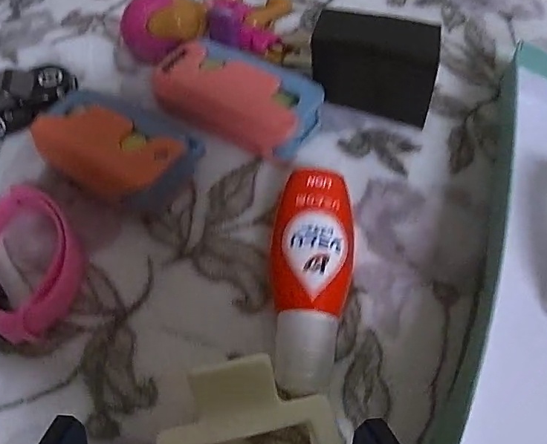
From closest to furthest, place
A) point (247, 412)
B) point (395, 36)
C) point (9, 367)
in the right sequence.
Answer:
point (247, 412)
point (9, 367)
point (395, 36)

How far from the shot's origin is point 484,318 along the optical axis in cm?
12.7

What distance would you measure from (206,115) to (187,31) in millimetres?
46

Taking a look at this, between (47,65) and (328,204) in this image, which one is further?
(47,65)

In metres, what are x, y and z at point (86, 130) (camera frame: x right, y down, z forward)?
(-0.074, -0.039, 0.172)

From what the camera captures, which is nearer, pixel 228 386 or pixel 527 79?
pixel 228 386

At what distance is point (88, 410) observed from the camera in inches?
5.45

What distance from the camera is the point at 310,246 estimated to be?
146 millimetres

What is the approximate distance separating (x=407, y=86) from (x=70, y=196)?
0.146 m

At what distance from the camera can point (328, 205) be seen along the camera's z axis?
0.153 m

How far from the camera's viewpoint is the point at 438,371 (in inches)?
5.69

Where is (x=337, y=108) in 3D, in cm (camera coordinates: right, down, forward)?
(2.9, -5.1, 20.0)

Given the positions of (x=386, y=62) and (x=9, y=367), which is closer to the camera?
(x=9, y=367)

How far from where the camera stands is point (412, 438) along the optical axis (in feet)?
0.439

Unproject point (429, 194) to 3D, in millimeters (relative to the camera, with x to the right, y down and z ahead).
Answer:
(63, -13, 178)

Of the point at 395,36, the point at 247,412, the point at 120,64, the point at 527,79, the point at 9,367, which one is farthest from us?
the point at 120,64

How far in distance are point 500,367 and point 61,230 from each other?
16.7cm

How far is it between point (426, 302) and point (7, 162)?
19.4 centimetres

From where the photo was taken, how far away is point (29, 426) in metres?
0.135

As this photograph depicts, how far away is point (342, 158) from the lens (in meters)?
0.186

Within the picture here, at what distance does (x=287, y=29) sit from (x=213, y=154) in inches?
3.58

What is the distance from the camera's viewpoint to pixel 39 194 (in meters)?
0.166
